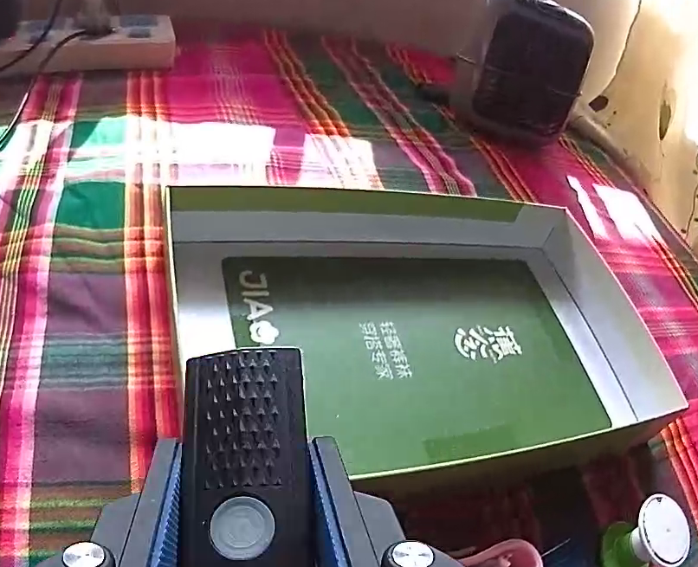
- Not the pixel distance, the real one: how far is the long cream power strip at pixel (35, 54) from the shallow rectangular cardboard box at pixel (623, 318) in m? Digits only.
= 0.452
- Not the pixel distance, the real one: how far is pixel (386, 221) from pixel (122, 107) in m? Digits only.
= 0.205
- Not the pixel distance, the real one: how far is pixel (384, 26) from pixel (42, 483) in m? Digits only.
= 0.562
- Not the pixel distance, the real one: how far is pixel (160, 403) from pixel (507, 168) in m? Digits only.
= 0.340
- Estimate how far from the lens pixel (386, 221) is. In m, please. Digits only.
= 0.287
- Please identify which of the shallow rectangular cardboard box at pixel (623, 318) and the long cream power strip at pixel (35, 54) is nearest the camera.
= shallow rectangular cardboard box
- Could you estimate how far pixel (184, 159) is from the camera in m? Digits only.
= 0.304
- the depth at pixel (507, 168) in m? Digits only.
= 0.423
